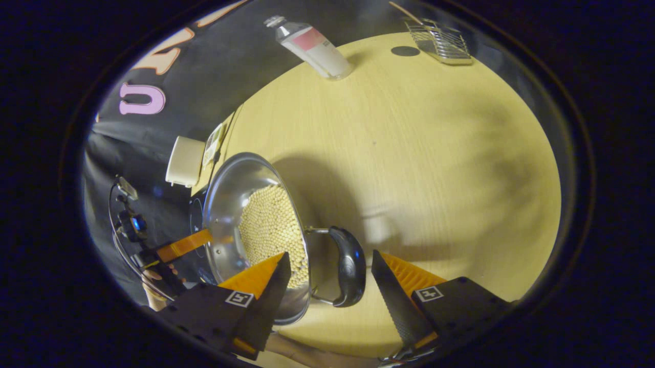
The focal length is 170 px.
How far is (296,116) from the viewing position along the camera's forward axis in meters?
0.26

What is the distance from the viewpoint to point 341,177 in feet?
0.63

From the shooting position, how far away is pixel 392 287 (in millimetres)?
82

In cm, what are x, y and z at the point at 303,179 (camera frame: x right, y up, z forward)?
(-3.4, 1.4, 22.2)

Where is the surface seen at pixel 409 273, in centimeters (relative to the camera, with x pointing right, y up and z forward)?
(5.5, -6.6, 8.7)

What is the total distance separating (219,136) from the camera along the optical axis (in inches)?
17.65

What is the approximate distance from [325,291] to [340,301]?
0.259 ft

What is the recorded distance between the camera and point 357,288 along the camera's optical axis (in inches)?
4.27

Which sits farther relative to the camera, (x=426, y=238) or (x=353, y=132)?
(x=353, y=132)

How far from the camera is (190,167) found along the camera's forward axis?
50.8 cm

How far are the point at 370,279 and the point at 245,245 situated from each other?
24.3 cm

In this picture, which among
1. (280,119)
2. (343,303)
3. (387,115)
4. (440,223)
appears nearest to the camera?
(343,303)

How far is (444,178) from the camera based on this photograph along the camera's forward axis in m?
0.13

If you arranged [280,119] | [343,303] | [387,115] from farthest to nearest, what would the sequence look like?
1. [280,119]
2. [387,115]
3. [343,303]

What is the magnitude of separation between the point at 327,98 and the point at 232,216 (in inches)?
12.05

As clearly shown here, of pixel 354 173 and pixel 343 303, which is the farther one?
pixel 354 173

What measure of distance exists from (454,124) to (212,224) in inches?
17.03

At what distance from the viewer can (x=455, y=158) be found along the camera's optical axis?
12.5cm

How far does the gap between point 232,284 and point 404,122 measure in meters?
0.23

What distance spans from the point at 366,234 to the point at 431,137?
137 millimetres

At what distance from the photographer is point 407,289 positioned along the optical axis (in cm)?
6.9

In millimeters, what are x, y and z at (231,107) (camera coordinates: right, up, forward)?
(-329, 312, 419)

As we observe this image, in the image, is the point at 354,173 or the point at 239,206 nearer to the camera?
the point at 354,173
